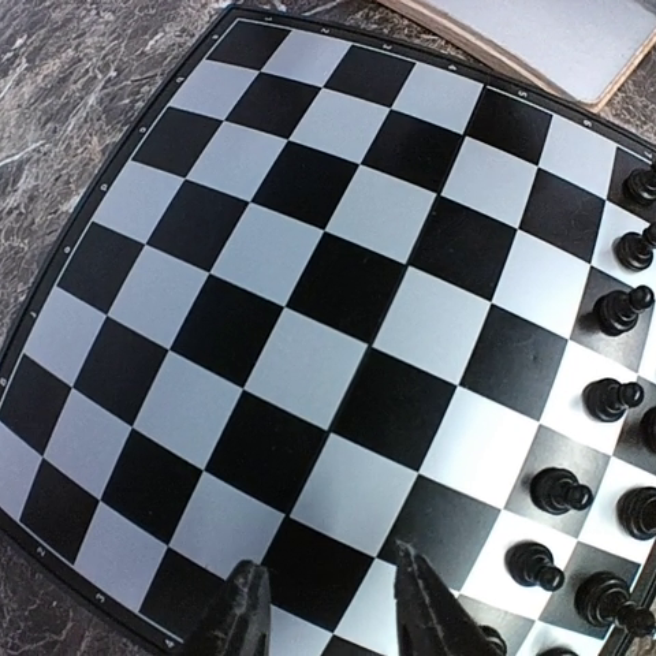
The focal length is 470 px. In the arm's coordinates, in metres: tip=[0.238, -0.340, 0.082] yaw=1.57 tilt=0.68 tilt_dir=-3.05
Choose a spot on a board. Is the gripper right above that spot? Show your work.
Board: pixel (304, 347)
Spot straight below the gripper: (345, 536)
Gap right in the image ~ -0.012 m
Gap up in the image ~ 0.064 m
Image right, in the arm's axes = (cos(yaw), sin(yaw)) = (cos(1.57), sin(1.57)) = (0.001, 1.000)
Image up, in the arm's axes = (-sin(yaw), cos(yaw)) = (-1.000, 0.001)
Move = gap right * image right + gap up * image up = -0.012 * (0.001, 1.000) + 0.064 * (-1.000, 0.001) = (-0.064, -0.012) m
Target = tip + move = (0.238, -0.340) + (-0.064, -0.012) = (0.174, -0.352) m
Length of the move = sqrt((-0.064)**2 + (-0.012)**2) = 0.065 m
Lined up (within 0.02 m)? 0.065 >= 0.02, so no
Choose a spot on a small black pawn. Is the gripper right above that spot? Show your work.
Small black pawn: pixel (617, 308)
Spot straight below the gripper: (345, 536)
Gap right in the image ~ 0.099 m
Gap up in the image ~ 0.071 m
Image right, in the arm's axes = (cos(yaw), sin(yaw)) = (cos(1.57), sin(1.57)) = (0.001, 1.000)
Image up, in the arm's axes = (-sin(yaw), cos(yaw)) = (-1.000, 0.001)
Move = gap right * image right + gap up * image up = 0.099 * (0.001, 1.000) + 0.071 * (-1.000, 0.001) = (-0.071, 0.099) m
Target = tip + move = (0.238, -0.340) + (-0.071, 0.099) = (0.167, -0.241) m
Length of the move = sqrt((-0.071)**2 + 0.099**2) = 0.122 m
Lined up (within 0.02 m)? 0.122 >= 0.02, so no
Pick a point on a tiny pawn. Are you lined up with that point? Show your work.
Tiny pawn: pixel (608, 397)
Spot straight below the gripper: (345, 536)
Gap right in the image ~ 0.090 m
Gap up in the image ~ 0.041 m
Image right, in the arm's axes = (cos(yaw), sin(yaw)) = (cos(1.57), sin(1.57)) = (0.001, 1.000)
Image up, in the arm's axes = (-sin(yaw), cos(yaw)) = (-1.000, 0.001)
Move = gap right * image right + gap up * image up = 0.090 * (0.001, 1.000) + 0.041 * (-1.000, 0.001) = (-0.041, 0.090) m
Target = tip + move = (0.238, -0.340) + (-0.041, 0.090) = (0.197, -0.250) m
Length of the move = sqrt((-0.041)**2 + 0.090**2) = 0.099 m
Lined up (within 0.02 m)? 0.099 >= 0.02, so no
